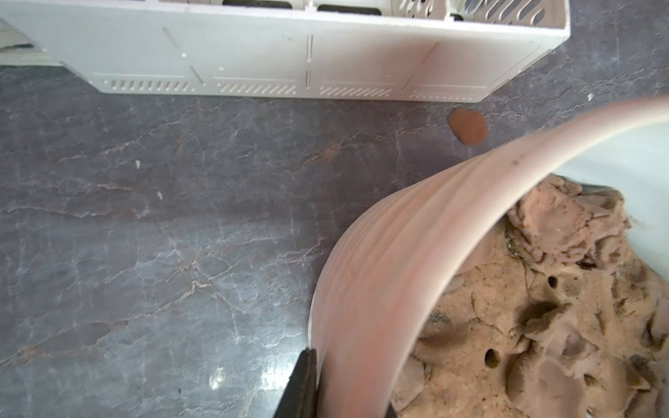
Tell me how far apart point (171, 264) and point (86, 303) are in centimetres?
6.5

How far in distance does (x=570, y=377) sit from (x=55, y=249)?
33.7 centimetres

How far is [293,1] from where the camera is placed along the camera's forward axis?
9.02 inches

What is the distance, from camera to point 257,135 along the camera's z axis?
8.81 inches

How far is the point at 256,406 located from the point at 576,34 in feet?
1.467

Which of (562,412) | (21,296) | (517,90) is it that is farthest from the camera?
(517,90)

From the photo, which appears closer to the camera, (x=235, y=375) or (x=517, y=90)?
(x=235, y=375)

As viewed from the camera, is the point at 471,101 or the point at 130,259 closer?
the point at 130,259

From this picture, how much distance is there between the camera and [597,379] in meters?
0.129

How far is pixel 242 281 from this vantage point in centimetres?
21.5

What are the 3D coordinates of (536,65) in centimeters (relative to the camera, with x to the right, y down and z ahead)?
(20.1, -13.4, 26.3)

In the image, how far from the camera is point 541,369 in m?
0.125

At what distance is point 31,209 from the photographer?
0.200m

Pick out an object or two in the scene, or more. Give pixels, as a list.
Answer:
- ceramic pot [369, 283]

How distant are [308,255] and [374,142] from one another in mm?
110

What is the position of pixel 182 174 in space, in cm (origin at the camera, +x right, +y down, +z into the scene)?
(-12.3, -2.6, 21.4)

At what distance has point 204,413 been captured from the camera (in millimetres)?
206

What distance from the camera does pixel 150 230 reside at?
0.209 meters
